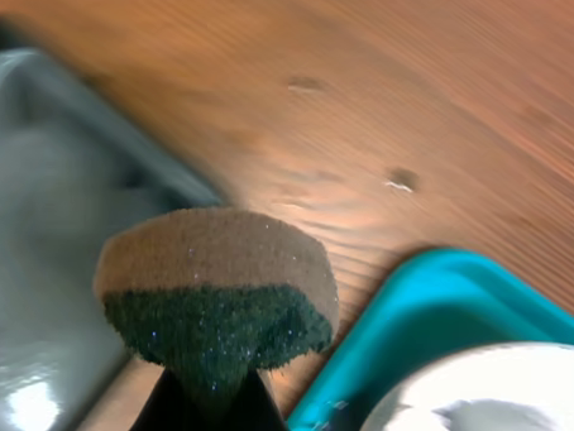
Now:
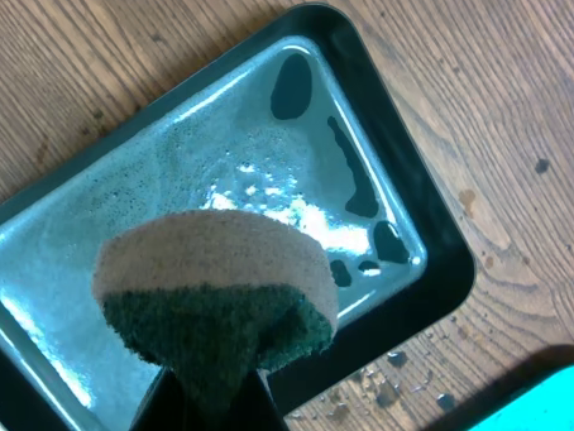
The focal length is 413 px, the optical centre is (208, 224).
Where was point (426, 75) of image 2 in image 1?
[162, 40]
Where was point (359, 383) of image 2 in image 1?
hidden
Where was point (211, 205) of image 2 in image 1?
out of view
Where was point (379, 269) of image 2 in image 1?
hidden
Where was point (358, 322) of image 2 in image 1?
hidden
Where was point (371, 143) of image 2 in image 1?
[125, 117]
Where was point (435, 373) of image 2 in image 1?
hidden
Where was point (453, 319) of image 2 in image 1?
hidden
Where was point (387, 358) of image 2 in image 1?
hidden
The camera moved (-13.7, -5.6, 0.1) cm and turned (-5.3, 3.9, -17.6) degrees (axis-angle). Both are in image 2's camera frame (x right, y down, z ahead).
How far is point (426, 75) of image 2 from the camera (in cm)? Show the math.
In image 1: (162, 40)
Lens distortion: small
Without the rotation = (162, 40) rotated by (5.3, -3.9, 17.6) degrees = (198, -19)
Disparity in x = 198 − 426 = -228 px
Pixels from centre = 198 − 208 = -10 px
Depth = (focal length × move right − pixels from centre × move ahead) / disparity = (413 × (-13.7) − (-10) × 0.1) / (-228) = (-5658.1 − (-1)) / (-228) = -5657.1 / (-228) = 24.8 cm
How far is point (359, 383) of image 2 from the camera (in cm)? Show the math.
In image 1: hidden, so can't triangulate
Depth ≈ 28.0 cm
